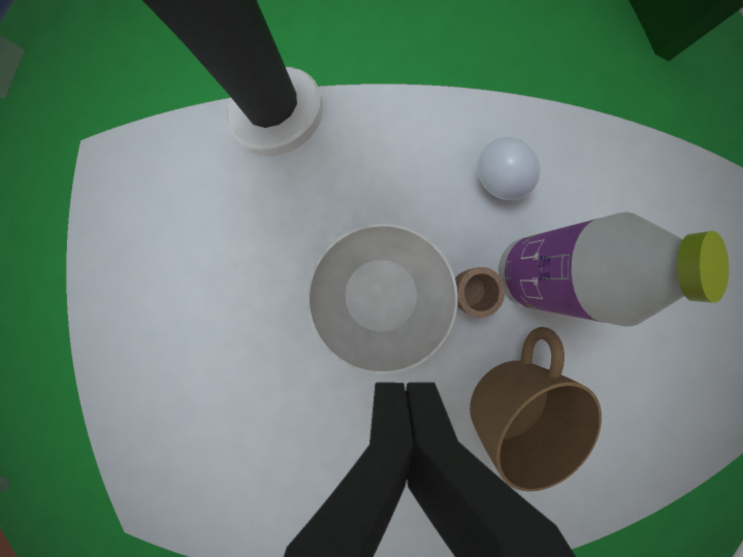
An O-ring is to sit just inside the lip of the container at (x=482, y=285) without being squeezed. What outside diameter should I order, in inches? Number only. 1
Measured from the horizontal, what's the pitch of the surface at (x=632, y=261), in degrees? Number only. 64
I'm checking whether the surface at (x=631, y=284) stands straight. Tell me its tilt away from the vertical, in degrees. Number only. 26
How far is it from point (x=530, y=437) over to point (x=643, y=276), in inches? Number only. 8
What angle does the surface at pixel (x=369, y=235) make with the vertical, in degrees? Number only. 18
